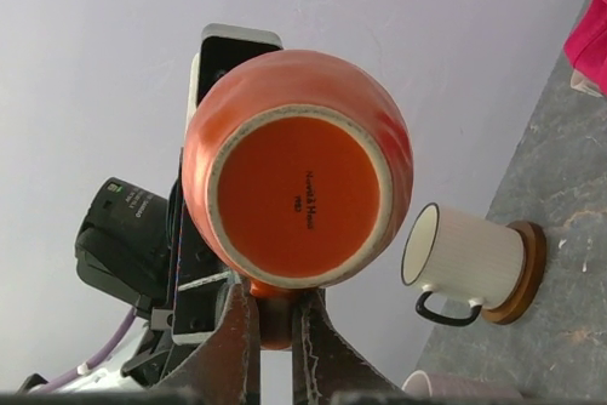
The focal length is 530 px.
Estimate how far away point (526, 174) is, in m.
0.578
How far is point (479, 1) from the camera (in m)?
0.640
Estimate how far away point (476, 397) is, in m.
0.425
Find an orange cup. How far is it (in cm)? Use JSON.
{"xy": [297, 166], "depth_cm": 10.2}
